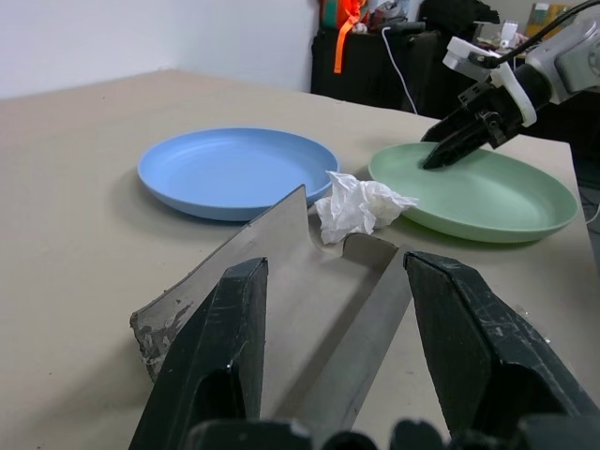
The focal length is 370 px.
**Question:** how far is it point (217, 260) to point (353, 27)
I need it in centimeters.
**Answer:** As the crow flies, point (217, 260) to point (353, 27) is 115.6 cm.

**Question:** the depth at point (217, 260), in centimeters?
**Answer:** Along the camera's viewing axis, point (217, 260) is 18.8 cm out.

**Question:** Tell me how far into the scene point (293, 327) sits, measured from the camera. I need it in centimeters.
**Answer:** Point (293, 327) has a depth from the camera of 21.7 cm.

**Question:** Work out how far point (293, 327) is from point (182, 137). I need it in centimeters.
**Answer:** In the real scene, point (293, 327) and point (182, 137) are separated by 26.8 cm, point to point.

